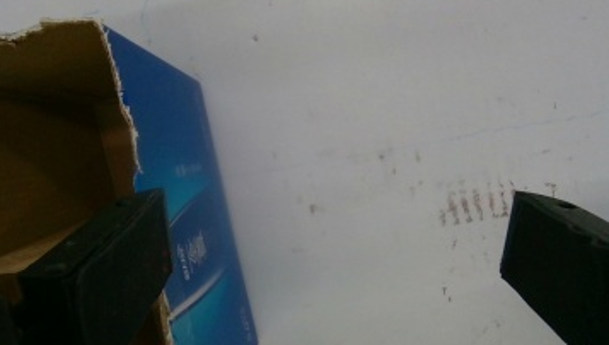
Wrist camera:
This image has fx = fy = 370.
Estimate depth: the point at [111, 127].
32.3 cm
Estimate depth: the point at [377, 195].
33.2 cm
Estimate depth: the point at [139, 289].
7.8 cm
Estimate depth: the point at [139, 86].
18.9 cm
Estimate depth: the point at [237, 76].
32.4 cm
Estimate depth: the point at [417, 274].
33.9 cm
